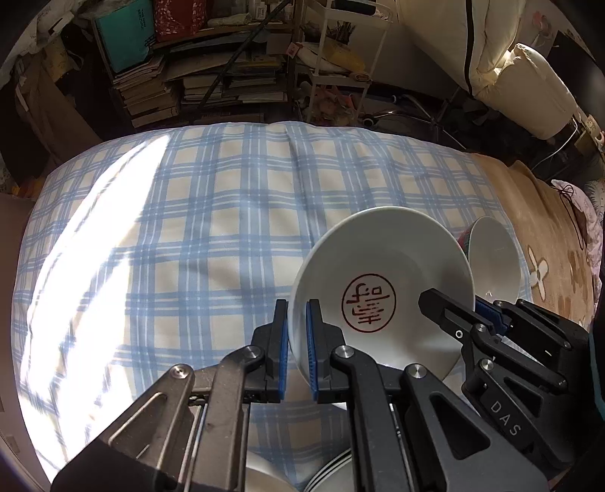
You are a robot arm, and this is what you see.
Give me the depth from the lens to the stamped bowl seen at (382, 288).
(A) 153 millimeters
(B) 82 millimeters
A

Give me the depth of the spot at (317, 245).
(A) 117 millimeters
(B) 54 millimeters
A

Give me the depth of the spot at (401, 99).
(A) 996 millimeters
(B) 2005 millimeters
A

